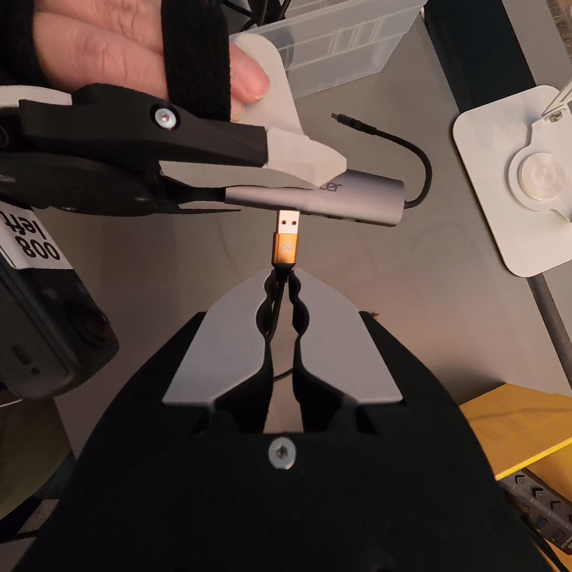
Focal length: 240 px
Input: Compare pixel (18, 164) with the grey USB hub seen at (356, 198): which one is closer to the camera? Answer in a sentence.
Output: Weighing pixel (18, 164) against the grey USB hub seen at (356, 198) for camera distance, the nearer is pixel (18, 164).
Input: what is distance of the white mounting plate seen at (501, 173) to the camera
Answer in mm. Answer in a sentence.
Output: In this image, the depth of the white mounting plate seen at (501, 173) is roughly 308 mm.
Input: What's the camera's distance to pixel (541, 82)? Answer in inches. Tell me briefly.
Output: Pixel (541, 82) appears at a camera distance of 12.7 in.
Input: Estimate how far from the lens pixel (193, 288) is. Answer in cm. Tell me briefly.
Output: Pixel (193, 288) appears at a camera distance of 28.0 cm.
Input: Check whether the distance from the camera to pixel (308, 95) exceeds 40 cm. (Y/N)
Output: N
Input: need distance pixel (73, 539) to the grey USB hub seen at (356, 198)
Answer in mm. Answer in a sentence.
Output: The straight-line distance between pixel (73, 539) and the grey USB hub seen at (356, 198) is 157 mm.
